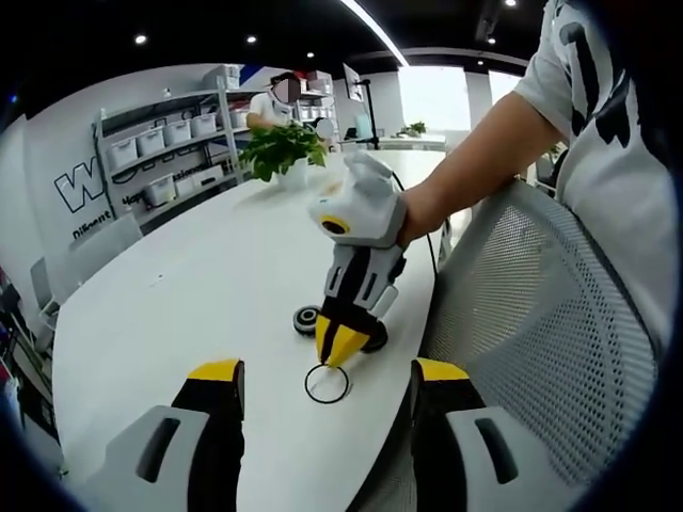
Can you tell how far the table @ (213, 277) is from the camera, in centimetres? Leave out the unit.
42.0
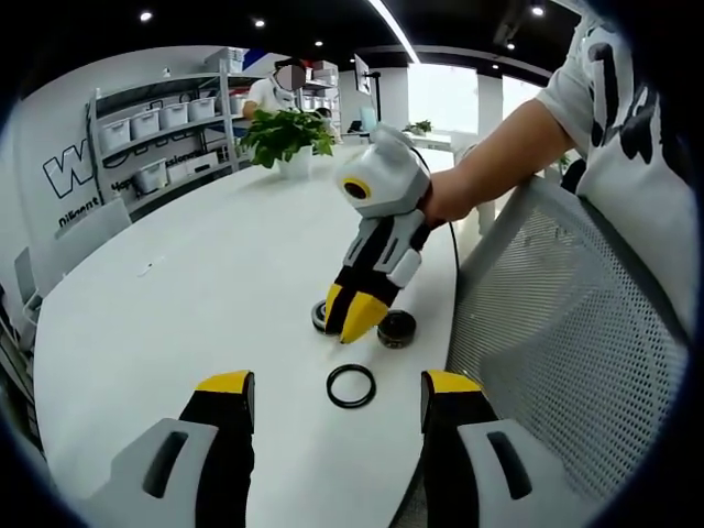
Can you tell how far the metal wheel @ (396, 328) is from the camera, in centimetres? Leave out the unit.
23.6
